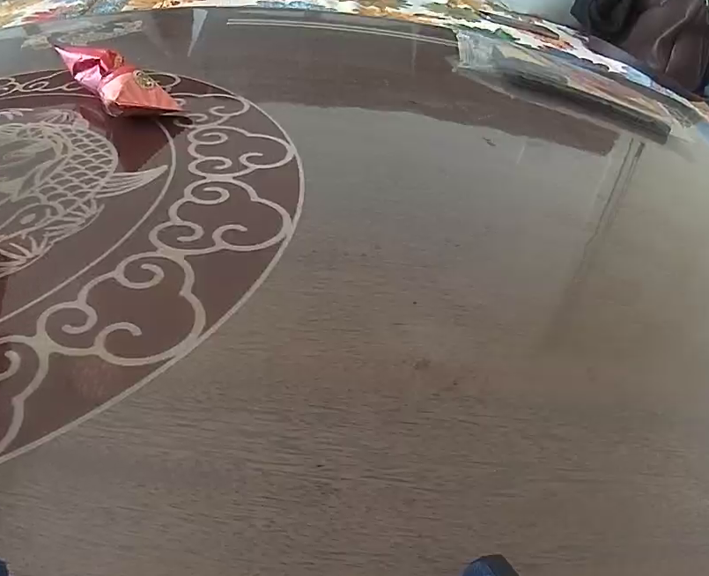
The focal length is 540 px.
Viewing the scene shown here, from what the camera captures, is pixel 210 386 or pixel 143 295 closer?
pixel 210 386

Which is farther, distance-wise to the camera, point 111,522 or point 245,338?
point 245,338

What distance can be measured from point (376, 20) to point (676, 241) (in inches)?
13.66

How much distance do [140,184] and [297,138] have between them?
3.18 inches

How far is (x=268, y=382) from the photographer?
0.144 metres

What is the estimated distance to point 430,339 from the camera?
16.6 centimetres

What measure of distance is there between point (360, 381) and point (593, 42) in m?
1.148

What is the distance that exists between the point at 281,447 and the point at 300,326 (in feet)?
0.140

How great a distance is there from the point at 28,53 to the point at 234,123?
249 mm

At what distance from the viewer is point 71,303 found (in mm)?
155

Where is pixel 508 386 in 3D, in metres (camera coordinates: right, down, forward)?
(0.047, 0.027, 0.158)

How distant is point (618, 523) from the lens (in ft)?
0.423

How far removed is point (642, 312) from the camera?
0.202 m

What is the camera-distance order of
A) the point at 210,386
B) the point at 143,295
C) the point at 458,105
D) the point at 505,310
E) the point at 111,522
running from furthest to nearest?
the point at 458,105 > the point at 505,310 > the point at 143,295 > the point at 210,386 > the point at 111,522

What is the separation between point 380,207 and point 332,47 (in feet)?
0.748

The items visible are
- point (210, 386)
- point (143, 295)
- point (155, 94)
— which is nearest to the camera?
point (210, 386)

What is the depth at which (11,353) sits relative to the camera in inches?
5.37

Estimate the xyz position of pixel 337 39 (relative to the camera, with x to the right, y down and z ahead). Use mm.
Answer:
(-3, -201, 407)

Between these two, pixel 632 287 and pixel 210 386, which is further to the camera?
pixel 632 287

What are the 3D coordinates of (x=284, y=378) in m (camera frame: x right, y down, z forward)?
(-0.019, 0.025, 0.146)

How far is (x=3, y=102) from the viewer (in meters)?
0.278

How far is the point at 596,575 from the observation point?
117 millimetres

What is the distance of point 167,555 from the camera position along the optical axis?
103mm
